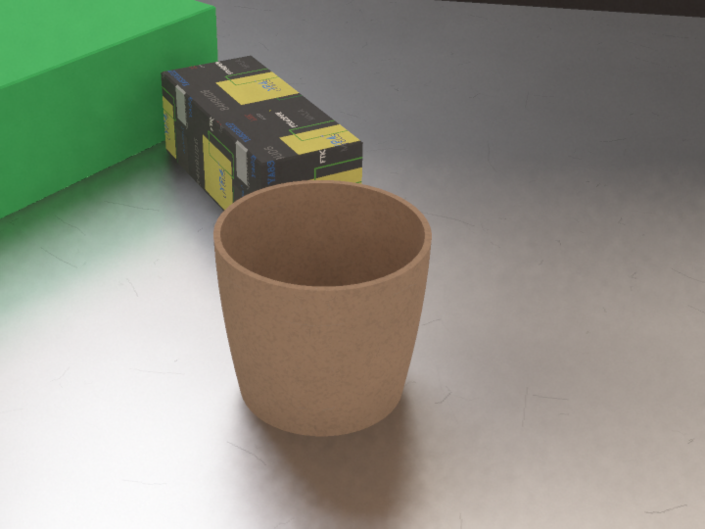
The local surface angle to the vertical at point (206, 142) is 0 deg.
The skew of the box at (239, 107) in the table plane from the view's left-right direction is 60 deg.
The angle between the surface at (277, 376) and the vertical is 7 deg.
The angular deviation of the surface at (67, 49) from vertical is 90 deg.
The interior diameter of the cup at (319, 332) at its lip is 6.1 cm.
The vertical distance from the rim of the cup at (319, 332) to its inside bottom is 5.0 cm.
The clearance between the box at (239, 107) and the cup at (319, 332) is 5.1 cm.
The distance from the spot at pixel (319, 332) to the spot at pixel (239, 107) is 16.5 cm.
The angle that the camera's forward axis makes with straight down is 58 deg.
